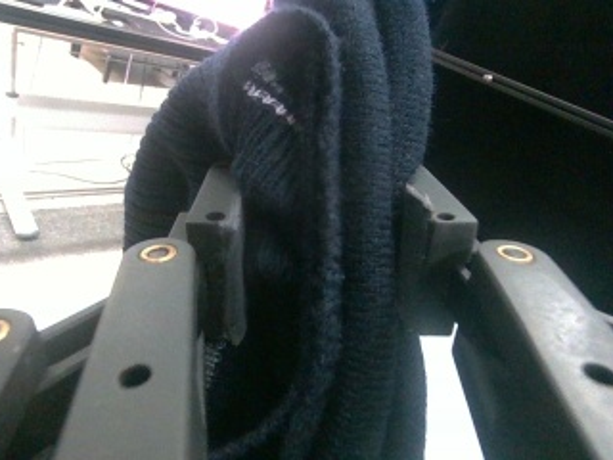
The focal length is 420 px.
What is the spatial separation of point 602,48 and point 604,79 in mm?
79

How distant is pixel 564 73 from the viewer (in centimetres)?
117.6

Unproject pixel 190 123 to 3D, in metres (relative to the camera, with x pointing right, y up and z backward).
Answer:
(-0.031, 0.029, -0.110)

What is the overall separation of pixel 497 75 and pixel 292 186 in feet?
4.314

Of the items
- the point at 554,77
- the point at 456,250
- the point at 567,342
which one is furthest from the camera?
the point at 554,77

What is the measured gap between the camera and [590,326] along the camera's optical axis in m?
0.064

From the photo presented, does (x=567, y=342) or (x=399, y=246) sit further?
(x=399, y=246)

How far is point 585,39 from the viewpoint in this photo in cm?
114.0

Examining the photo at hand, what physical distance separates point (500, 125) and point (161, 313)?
139.2 centimetres

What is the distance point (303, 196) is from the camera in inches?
3.62

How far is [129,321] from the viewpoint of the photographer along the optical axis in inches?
2.37

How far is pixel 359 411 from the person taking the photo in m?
0.094

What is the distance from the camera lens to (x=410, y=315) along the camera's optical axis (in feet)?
0.304

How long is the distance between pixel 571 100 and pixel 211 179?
4.478ft

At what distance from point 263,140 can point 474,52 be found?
1.379 m

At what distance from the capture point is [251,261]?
9.8 centimetres

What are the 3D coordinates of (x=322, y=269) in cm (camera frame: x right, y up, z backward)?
(0.3, -0.9, -9.1)

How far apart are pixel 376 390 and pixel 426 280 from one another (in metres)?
0.027

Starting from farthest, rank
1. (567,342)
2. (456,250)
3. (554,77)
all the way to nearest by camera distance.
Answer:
1. (554,77)
2. (456,250)
3. (567,342)

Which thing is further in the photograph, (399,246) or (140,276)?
(399,246)

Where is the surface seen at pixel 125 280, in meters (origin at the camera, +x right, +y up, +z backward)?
(-0.031, -0.009, -0.069)

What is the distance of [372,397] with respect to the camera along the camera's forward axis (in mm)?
94

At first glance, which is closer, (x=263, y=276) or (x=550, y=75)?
(x=263, y=276)
